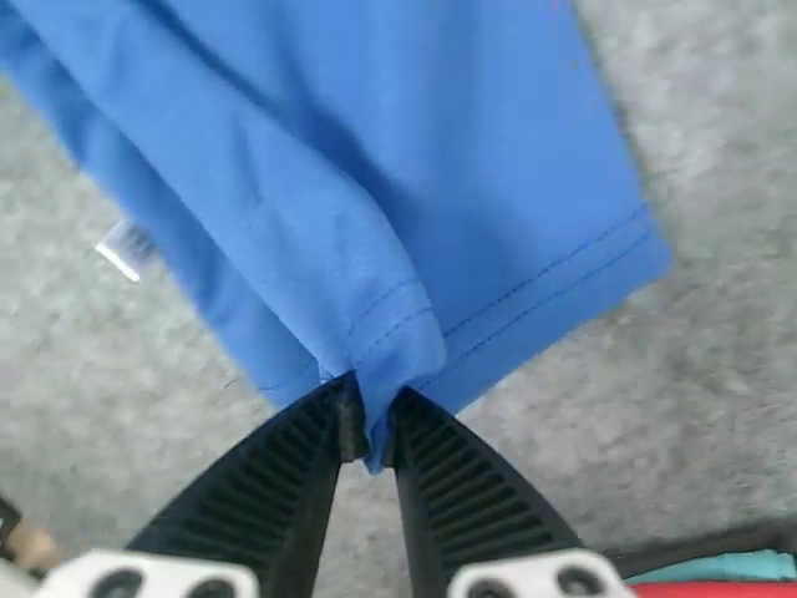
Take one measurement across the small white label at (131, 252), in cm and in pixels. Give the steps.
Actual span ≈ 1.5 cm
Opposite edges: (109, 231), (147, 266)
Span in pixels = √((147 − 109)² + (266 − 231)²) = 52 px
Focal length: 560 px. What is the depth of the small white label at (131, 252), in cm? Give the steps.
Distance from the camera = focal length × actual span ÷ span in pixels = 560 × 1.5 ÷ 52 = 16.2 cm
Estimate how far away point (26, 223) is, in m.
0.173
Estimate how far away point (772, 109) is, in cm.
16.0
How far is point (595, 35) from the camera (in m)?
0.152
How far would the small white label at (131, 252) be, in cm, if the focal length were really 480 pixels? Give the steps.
Distance from the camera = focal length × actual span ÷ span in pixels = 480 × 1.5 ÷ 52 = 13.8 cm
